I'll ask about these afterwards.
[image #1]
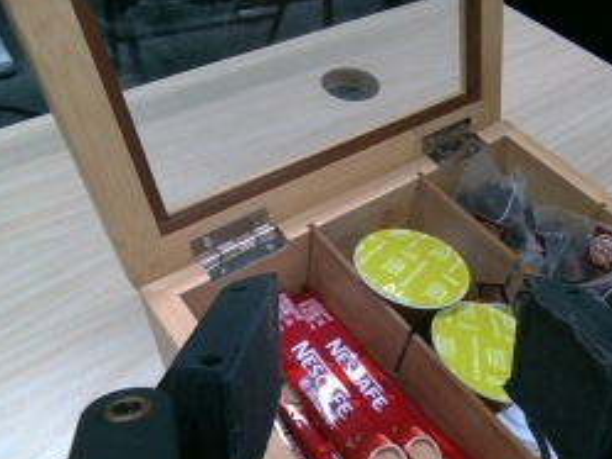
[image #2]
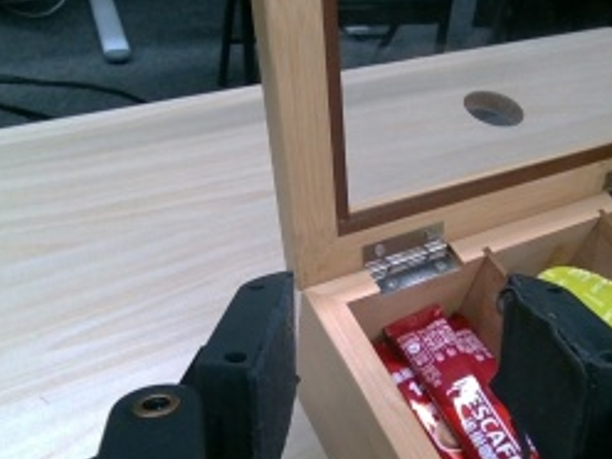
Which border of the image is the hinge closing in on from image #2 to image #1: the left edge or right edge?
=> left edge
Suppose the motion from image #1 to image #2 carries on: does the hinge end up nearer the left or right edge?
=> right
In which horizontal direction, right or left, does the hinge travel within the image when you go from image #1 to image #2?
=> right
